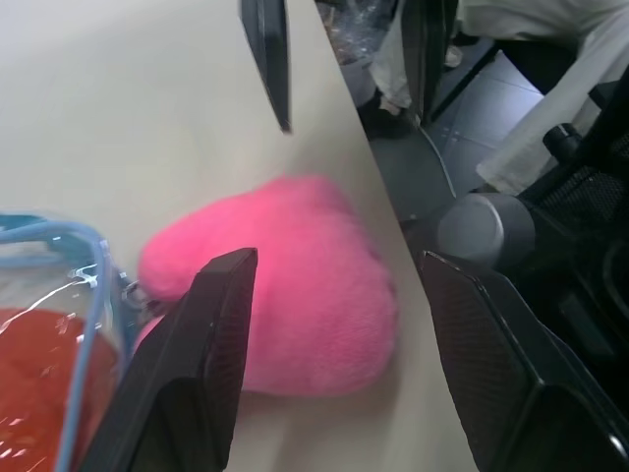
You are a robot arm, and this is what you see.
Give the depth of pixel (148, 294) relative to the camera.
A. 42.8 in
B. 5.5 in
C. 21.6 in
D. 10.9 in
B. 5.5 in
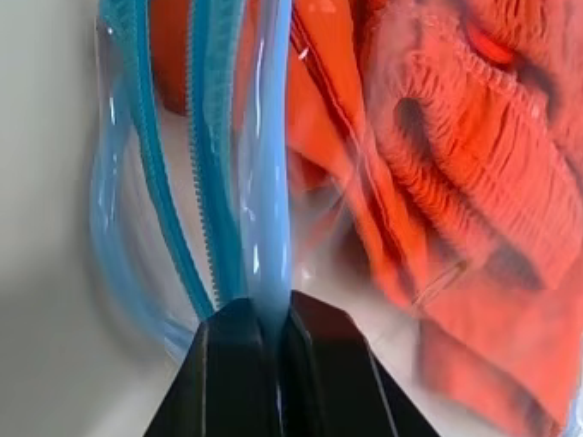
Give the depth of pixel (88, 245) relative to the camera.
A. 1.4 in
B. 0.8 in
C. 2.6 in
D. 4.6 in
D. 4.6 in
